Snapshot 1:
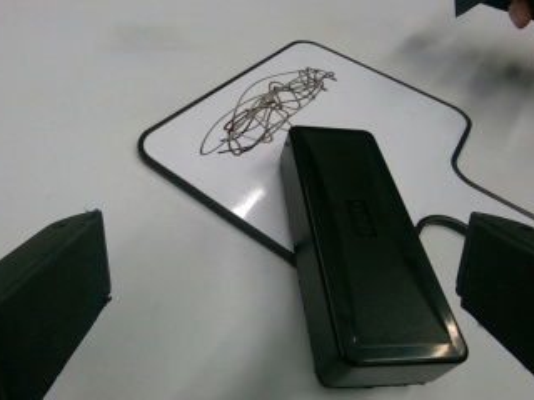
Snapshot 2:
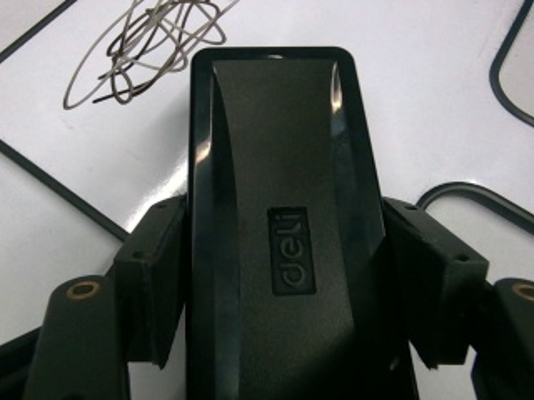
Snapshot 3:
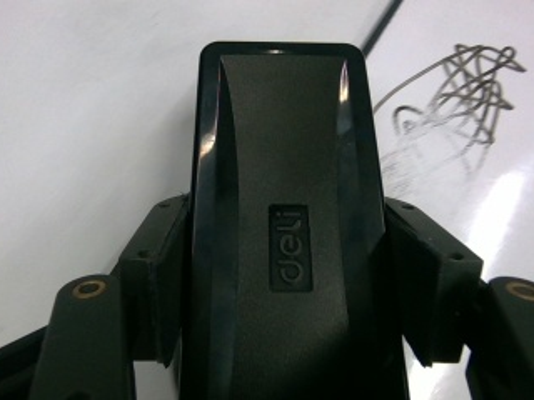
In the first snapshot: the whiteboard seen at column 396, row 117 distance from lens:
27.1 cm.
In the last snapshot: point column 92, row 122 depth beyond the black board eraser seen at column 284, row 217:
5.8 cm.
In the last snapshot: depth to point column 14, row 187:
12.8 cm.
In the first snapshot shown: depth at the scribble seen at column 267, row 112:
24.9 cm.
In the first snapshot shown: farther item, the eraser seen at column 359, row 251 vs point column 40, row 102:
Point column 40, row 102.
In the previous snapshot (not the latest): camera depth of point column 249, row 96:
9.0 cm.
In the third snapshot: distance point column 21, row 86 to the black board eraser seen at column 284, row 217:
13.3 cm.
